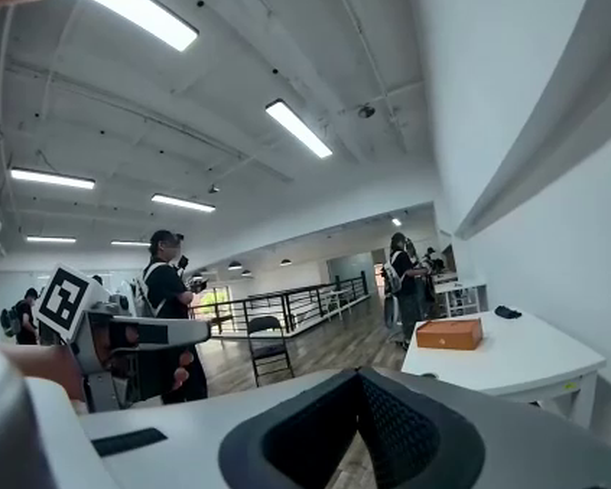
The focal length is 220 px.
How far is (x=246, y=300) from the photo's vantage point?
5.458m

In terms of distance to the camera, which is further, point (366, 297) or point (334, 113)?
point (366, 297)

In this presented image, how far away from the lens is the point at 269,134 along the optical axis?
3.327 metres

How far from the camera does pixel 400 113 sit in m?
2.485

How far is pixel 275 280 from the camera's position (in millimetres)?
5801

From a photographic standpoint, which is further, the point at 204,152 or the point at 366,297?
the point at 366,297

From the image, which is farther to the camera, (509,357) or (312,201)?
(312,201)

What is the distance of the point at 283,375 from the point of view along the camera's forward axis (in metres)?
2.567

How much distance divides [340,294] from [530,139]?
15.635 ft

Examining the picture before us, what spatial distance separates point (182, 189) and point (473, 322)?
218.73 inches

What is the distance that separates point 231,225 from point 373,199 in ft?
11.748

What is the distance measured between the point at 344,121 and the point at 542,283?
2.938m

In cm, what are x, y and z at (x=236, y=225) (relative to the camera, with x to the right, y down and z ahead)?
(-171.5, -46.5, 550.9)

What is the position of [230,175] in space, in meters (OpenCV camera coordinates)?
(-1.556, -1.402, 4.472)

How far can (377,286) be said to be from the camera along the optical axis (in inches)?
183.85

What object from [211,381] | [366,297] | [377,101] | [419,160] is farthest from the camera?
[366,297]

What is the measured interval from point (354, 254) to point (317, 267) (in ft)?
3.137

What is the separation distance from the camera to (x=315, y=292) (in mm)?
5177

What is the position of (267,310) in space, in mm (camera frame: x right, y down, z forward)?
(-1003, 1690, 5601)

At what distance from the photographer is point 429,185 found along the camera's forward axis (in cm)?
320.6

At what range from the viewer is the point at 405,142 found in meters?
3.139

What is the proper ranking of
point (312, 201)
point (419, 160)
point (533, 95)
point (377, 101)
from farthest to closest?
point (312, 201), point (419, 160), point (377, 101), point (533, 95)

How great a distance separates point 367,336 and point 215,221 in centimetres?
480.3
